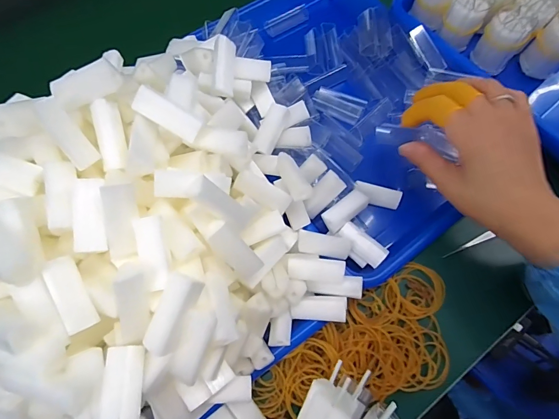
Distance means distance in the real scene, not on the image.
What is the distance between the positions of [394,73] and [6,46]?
1.580 meters

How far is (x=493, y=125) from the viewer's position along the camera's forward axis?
0.259 m

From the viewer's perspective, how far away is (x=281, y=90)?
37.9 centimetres

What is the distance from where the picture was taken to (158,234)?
0.722 ft

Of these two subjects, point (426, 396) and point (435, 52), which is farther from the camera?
point (435, 52)

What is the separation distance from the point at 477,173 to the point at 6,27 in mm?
1673

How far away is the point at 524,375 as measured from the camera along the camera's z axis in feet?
1.680

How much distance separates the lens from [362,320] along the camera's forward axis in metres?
0.312

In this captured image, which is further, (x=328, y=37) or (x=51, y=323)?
(x=328, y=37)

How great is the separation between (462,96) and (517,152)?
2.40 inches

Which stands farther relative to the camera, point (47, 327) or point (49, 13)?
point (49, 13)

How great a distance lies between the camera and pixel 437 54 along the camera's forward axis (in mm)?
387

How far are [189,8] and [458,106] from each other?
1882 mm

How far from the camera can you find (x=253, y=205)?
26.6cm

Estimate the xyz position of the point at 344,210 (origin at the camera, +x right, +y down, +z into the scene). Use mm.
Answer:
(59, 1, 321)

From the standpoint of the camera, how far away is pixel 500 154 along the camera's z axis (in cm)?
25.3

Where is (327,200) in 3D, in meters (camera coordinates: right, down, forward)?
(0.043, -0.008, 0.315)

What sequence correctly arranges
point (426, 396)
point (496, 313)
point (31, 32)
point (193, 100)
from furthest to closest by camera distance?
point (31, 32) > point (496, 313) > point (426, 396) > point (193, 100)

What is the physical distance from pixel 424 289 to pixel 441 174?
112mm

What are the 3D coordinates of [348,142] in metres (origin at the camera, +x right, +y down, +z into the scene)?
(0.072, -0.069, 0.369)

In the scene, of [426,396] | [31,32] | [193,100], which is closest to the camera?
[193,100]

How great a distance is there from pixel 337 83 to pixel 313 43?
5.6 centimetres

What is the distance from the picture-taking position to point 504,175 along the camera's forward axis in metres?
0.256
